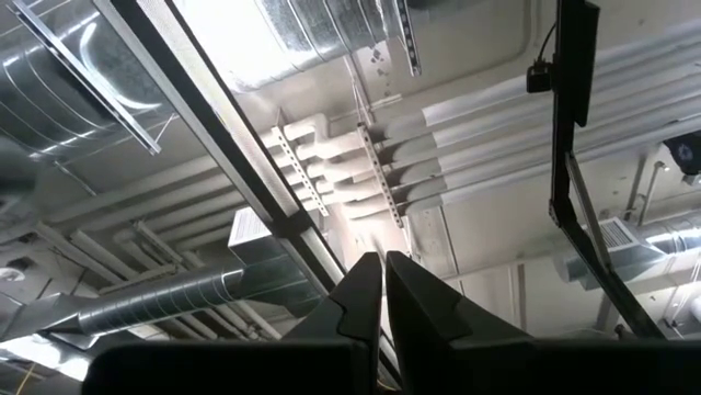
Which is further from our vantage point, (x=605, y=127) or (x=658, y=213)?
(x=658, y=213)

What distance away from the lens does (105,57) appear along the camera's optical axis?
1.450 metres

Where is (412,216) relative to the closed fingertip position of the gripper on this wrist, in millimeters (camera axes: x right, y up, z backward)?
(431, -98, -2526)

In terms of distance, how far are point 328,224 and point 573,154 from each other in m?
1.675

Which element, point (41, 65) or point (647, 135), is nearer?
point (41, 65)

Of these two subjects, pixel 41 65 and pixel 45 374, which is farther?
pixel 45 374

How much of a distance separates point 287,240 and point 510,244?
1.929 metres

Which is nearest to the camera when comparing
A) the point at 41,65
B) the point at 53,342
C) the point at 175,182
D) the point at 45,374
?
the point at 41,65

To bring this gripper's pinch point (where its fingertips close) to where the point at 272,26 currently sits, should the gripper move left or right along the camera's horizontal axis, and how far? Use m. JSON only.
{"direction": "left", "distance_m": 0.348}

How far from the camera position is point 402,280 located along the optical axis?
84 millimetres

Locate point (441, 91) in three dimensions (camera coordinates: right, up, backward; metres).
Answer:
(0.509, 0.623, -2.022)

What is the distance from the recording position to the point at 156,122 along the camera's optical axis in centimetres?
180.6

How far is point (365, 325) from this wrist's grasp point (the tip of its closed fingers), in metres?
0.047

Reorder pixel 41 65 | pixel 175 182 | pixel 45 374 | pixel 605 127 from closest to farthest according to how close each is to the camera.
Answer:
pixel 41 65 < pixel 605 127 < pixel 175 182 < pixel 45 374

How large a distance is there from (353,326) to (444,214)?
2658 mm

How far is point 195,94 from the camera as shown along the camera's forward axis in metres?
1.236

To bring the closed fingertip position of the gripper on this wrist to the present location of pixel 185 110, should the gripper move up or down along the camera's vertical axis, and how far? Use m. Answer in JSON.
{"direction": "up", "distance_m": 0.348}

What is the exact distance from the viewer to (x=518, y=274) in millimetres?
3099

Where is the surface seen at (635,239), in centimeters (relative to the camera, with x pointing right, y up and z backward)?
(200.5, -27.5, -248.4)

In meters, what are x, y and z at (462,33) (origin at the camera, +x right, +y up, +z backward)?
(0.564, 0.858, -1.809)

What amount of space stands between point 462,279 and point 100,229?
2951 millimetres

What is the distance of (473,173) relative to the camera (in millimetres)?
1931

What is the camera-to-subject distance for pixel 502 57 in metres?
1.887

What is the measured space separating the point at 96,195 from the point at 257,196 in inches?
63.09

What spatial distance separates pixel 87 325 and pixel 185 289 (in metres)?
0.980

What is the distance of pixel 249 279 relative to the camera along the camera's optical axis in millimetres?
2371

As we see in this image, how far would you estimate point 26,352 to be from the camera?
289.5 centimetres
